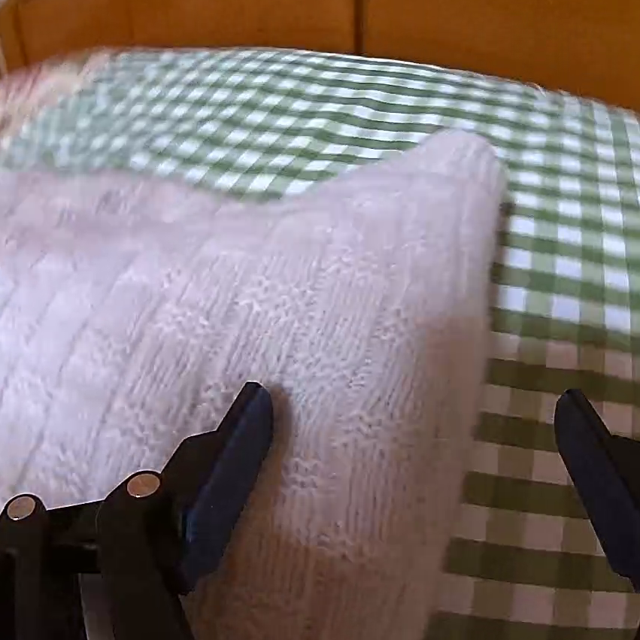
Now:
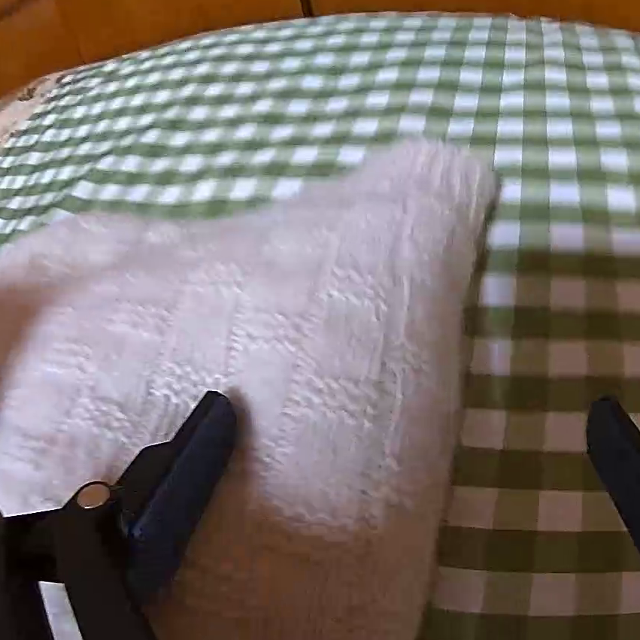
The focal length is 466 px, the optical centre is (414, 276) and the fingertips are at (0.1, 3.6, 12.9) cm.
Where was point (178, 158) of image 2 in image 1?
[235, 151]
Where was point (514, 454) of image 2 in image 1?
[507, 480]
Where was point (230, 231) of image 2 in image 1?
[291, 212]
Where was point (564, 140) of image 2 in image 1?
[572, 198]
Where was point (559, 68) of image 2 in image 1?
[575, 135]
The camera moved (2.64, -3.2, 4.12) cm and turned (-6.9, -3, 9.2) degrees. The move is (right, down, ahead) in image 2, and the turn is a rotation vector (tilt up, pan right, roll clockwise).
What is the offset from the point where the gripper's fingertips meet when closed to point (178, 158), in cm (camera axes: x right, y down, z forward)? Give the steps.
In image 1: (235, 151)
Lens distortion: too large to triangulate
Estimated depth ≈ 28.6 cm
Right of the camera ≈ -16.4 cm
Down from the camera ≈ -8.2 cm
From the fingertips = (right, down, depth) − fingertips = (-16.4, -8.2, 28.6) − (0.1, 3.6, 12.9) = (-16.5, -11.8, 15.7) cm
Would closing now pinch that exact spot? no
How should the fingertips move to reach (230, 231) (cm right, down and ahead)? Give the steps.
In image 1: (291, 212)
Lens distortion: too large to triangulate
Estimated depth ≈ 15.9 cm
Right of the camera ≈ -6.7 cm
Down from the camera ≈ -1.7 cm
From the fingertips = (right, down, depth) − fingertips = (-6.7, -1.7, 15.9) − (0.1, 3.6, 12.9) = (-6.8, -5.3, 3.0) cm
Would closing now pinch that exact spot? no
